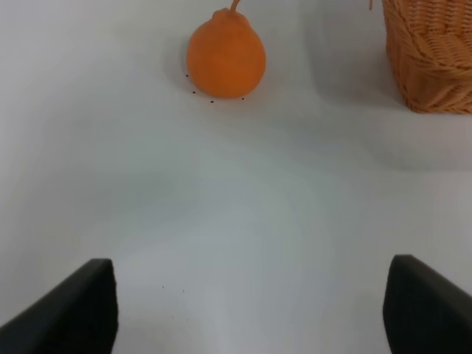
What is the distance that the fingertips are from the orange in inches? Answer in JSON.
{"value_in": 14.0}

